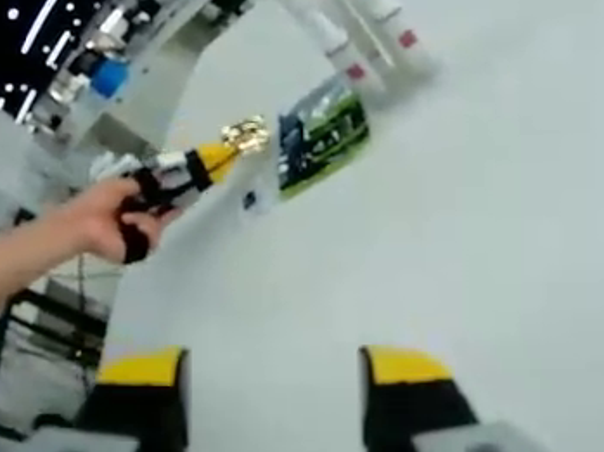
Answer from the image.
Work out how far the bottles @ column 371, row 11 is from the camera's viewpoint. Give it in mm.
That's 271 millimeters.

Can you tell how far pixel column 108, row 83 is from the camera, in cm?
About 254.5 centimeters from the camera.

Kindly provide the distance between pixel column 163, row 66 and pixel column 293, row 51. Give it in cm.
It's about 225.0 centimeters.

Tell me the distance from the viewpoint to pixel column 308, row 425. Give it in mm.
230 millimeters, roughly.

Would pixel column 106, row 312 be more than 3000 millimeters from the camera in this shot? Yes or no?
No.

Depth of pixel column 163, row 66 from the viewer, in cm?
236.5 centimeters or so.

